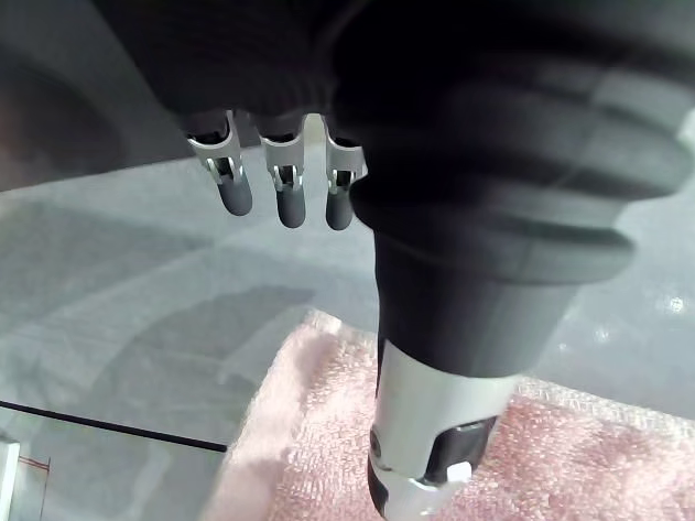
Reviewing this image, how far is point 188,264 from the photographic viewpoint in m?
0.23

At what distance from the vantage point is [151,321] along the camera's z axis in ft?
0.74

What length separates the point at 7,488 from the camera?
8.93 inches

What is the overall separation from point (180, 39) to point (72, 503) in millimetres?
288

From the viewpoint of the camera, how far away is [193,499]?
184mm

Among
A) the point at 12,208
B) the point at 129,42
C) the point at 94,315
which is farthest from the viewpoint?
the point at 12,208

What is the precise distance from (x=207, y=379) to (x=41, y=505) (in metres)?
0.15

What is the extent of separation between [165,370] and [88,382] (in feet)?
0.21

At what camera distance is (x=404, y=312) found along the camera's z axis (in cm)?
6.1

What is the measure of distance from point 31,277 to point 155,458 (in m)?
0.19

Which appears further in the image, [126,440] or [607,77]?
[126,440]

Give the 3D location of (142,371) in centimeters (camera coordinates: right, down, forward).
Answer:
(-13.5, 7.3, 21.8)

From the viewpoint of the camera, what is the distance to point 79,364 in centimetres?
23.4

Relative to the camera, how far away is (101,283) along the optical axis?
24.4 cm

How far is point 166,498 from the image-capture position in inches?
7.44

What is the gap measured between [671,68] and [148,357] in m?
0.26

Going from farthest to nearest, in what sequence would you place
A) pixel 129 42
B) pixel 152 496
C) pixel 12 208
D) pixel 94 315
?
1. pixel 12 208
2. pixel 94 315
3. pixel 152 496
4. pixel 129 42

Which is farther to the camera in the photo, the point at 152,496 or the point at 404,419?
the point at 152,496

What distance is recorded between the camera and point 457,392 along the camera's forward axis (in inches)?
2.42

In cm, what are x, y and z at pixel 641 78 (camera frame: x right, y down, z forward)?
(3.8, -2.3, 4.2)

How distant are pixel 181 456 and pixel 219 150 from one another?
17.6 centimetres

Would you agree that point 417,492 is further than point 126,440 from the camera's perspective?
No

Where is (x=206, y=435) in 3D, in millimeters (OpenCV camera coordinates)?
(-82, 102, 191)
